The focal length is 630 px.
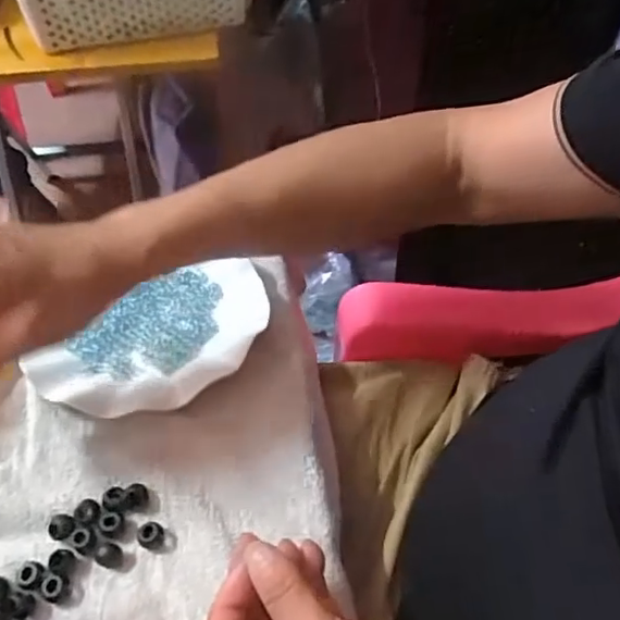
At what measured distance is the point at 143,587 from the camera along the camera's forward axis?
38.1 centimetres

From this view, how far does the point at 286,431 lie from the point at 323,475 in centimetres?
4.3

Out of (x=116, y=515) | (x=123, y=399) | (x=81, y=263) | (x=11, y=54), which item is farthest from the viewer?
(x=11, y=54)

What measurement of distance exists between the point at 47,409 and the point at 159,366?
0.267 ft

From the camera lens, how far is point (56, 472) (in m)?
0.425

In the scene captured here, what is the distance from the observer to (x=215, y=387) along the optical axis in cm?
46.7

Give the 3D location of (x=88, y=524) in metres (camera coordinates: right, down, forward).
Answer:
(-0.135, 0.131, 0.392)

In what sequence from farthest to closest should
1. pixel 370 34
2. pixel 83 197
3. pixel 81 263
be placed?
1. pixel 83 197
2. pixel 370 34
3. pixel 81 263

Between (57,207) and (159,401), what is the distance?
0.887 m

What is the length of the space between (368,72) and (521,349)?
23.36 inches

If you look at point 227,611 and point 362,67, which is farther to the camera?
point 362,67

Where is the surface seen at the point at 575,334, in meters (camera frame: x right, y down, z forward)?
(0.219, 0.020, 0.518)

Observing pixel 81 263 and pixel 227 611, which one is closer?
pixel 227 611

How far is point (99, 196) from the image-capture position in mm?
1222

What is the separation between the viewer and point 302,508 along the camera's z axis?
16.05 inches

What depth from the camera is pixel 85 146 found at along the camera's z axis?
114.6cm

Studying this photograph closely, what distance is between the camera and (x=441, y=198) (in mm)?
430

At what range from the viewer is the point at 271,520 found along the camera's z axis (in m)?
0.402

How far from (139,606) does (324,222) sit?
26.4 centimetres

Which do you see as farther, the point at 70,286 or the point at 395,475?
the point at 395,475

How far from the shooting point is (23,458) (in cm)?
43.6

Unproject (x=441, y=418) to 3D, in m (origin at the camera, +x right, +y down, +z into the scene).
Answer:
(0.103, 0.084, 0.496)

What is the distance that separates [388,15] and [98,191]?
2.071 feet
